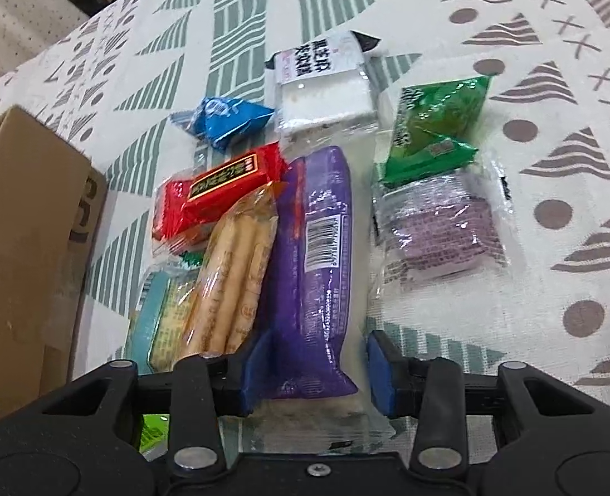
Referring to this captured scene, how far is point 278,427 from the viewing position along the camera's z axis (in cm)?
14.7

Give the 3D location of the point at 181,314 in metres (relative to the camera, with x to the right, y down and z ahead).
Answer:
(-0.057, 0.031, 0.186)

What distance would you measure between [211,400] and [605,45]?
0.25 metres

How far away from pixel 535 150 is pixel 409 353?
0.11 metres

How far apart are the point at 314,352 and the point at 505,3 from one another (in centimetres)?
23.1

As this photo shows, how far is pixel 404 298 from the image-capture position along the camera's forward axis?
6.46 inches

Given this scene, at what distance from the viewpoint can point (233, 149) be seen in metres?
0.24

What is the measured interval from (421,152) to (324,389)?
104 millimetres

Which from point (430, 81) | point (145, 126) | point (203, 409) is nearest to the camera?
point (203, 409)

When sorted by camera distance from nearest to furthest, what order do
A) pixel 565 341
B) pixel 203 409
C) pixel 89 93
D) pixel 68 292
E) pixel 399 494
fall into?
pixel 399 494
pixel 203 409
pixel 565 341
pixel 68 292
pixel 89 93

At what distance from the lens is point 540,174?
160 mm

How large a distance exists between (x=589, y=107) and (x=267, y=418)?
0.667 feet

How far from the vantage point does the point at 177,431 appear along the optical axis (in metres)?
0.06

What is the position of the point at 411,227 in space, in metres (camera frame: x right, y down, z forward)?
(0.041, -0.008, 0.155)

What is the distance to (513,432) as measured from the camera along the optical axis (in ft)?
0.22

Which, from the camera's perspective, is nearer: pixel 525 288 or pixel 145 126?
pixel 525 288

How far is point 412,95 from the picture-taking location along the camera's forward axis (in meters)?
0.17

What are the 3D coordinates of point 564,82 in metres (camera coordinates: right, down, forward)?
(0.132, -0.084, 0.170)

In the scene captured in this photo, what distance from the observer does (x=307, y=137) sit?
0.21 meters

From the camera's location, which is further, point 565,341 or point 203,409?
point 565,341

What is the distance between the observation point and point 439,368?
8.9cm

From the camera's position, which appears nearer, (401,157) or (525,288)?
(525,288)
